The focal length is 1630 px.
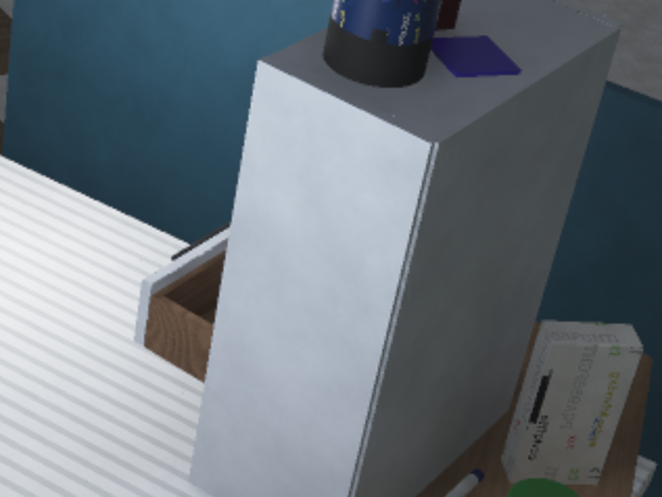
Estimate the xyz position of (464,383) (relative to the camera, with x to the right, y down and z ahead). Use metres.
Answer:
(0.131, 0.132, 1.599)

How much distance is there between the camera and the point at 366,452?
145.0 cm

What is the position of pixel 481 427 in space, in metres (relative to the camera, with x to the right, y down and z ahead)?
(0.157, 0.187, 1.713)

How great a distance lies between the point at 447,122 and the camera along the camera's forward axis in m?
1.30

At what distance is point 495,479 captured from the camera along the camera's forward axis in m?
1.67

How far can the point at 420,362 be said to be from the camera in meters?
1.46

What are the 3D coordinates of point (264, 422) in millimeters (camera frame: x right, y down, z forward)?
(-61, 160, 1498)

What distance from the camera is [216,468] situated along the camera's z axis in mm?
1560

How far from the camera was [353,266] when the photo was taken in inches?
53.66

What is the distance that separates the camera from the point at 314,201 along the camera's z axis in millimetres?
1361

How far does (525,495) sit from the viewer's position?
1435 millimetres

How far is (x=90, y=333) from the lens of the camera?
1.76 metres

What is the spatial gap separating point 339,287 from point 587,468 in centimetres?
43.5
